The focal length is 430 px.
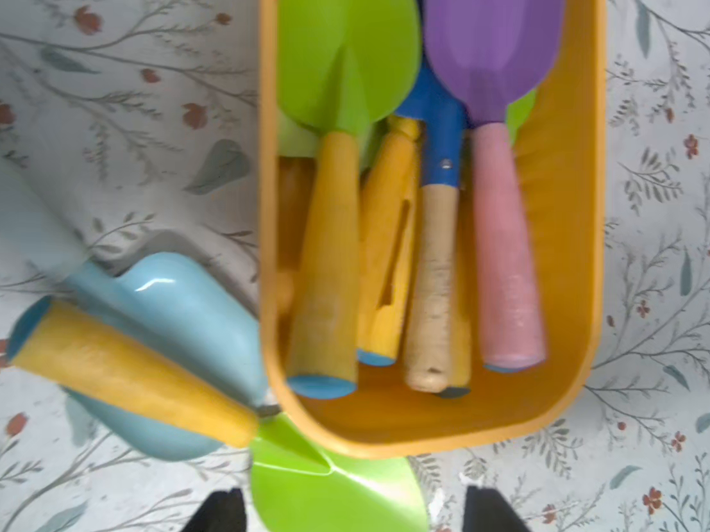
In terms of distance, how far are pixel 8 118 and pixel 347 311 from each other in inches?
6.32

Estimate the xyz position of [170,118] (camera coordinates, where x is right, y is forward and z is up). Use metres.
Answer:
(-0.086, 0.199, 0.065)

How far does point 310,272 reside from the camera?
159 mm

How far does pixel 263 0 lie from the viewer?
0.150 metres

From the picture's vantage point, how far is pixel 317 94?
0.204m

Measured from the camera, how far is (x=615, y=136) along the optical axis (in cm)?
30.3

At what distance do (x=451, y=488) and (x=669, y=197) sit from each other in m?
0.255

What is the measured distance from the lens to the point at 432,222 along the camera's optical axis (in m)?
0.203

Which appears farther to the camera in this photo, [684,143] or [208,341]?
[684,143]

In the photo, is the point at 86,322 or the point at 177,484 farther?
the point at 177,484

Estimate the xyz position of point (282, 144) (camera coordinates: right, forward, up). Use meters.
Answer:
(-0.035, 0.204, 0.054)

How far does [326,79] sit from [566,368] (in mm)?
174

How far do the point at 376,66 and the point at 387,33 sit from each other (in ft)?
0.049

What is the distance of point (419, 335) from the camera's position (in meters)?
0.194

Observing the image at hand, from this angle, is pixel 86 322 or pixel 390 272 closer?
pixel 86 322

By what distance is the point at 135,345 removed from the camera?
168 millimetres

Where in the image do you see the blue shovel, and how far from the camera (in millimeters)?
[167, 309], 194 millimeters

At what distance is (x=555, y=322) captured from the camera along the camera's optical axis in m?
0.224
